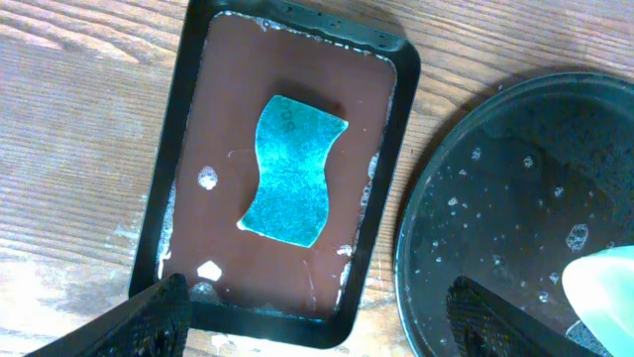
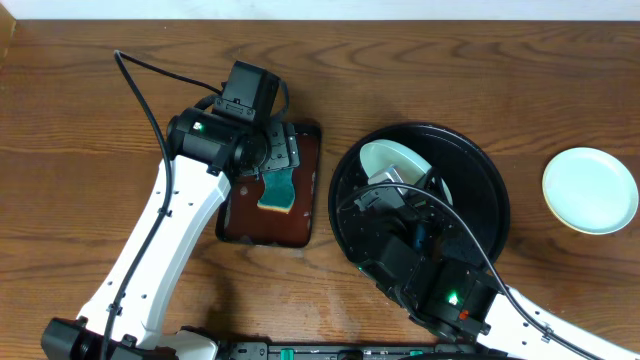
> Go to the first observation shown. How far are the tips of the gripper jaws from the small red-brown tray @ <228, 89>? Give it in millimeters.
228mm.
